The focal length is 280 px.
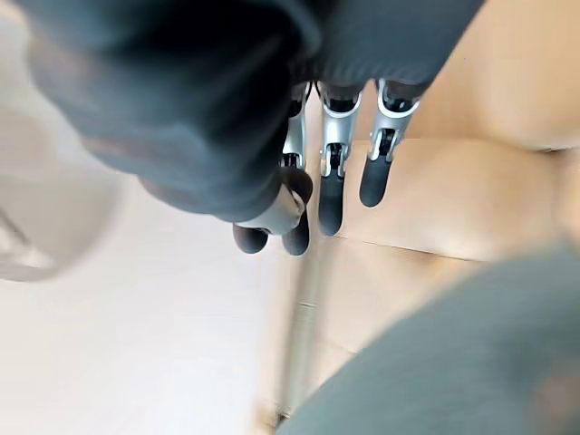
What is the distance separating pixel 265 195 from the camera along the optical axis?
75 mm

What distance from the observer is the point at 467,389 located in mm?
76

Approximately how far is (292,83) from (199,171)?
0.090 feet

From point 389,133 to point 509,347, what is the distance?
103mm

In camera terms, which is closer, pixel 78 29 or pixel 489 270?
pixel 78 29

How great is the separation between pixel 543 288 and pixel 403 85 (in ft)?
0.365

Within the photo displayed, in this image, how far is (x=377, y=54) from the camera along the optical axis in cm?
6.4

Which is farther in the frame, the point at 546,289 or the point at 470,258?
the point at 470,258

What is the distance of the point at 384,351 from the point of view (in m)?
0.133

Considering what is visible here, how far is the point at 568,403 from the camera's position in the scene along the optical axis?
0.069 meters

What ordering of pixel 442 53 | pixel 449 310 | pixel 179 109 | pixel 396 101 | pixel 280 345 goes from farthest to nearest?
1. pixel 280 345
2. pixel 449 310
3. pixel 396 101
4. pixel 442 53
5. pixel 179 109

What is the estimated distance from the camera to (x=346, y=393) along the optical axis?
126 millimetres

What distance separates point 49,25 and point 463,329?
0.159 meters

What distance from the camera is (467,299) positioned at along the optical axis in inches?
5.32

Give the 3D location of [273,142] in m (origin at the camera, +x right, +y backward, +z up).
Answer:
(-0.001, -0.063, 0.020)

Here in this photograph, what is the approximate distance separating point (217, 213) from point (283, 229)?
0.041m

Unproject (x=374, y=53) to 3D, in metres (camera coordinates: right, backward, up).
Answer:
(0.021, -0.064, 0.040)

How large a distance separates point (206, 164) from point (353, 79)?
1.74 inches

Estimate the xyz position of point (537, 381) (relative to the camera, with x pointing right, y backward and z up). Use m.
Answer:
(0.067, -0.073, -0.038)

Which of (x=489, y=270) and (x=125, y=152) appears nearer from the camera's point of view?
(x=125, y=152)

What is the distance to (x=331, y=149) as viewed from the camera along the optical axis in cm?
16.1

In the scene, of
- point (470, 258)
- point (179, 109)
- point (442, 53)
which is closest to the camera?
point (179, 109)

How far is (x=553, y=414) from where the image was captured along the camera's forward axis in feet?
0.224
